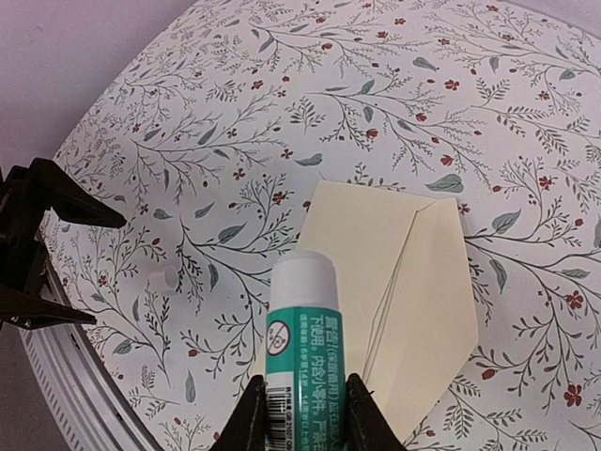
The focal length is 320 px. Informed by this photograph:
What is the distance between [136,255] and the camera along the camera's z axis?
333 mm

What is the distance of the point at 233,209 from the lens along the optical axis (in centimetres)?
31.4

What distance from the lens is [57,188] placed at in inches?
7.22

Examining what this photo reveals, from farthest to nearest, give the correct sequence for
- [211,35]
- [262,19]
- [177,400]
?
[211,35], [262,19], [177,400]

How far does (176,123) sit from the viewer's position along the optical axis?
1.326ft

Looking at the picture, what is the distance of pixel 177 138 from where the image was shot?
38.8cm

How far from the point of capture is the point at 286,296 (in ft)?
0.303

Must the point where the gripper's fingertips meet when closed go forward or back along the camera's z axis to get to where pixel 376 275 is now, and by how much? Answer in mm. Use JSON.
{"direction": "forward", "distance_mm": 153}

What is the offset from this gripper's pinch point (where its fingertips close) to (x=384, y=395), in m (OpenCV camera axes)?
(0.059, 0.074, 0.115)

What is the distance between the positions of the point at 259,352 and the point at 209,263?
0.100 meters

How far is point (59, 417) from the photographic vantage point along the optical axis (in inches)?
10.95

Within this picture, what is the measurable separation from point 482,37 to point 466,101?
4.96 inches

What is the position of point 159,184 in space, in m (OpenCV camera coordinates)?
(-0.175, -0.048, 0.365)

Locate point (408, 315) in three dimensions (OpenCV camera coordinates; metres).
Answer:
(0.080, 0.069, 0.227)

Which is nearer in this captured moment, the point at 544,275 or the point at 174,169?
the point at 544,275

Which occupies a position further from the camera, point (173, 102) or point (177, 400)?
point (173, 102)

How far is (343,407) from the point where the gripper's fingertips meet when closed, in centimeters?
1.9

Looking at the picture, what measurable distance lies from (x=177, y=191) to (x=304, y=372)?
31.7cm

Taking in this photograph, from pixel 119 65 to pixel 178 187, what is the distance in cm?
47.6

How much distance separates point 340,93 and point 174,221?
231mm

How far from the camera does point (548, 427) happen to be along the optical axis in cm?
15.6

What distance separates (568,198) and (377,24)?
0.321m

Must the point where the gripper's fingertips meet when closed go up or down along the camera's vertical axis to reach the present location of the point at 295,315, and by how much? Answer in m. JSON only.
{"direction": "up", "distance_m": 0.027}

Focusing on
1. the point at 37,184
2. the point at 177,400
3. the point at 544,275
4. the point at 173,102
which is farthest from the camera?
the point at 173,102

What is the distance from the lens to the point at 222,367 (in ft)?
0.832

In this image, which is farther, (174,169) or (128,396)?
(174,169)

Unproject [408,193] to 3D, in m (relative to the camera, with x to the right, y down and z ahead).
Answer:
(0.092, -0.027, 0.267)
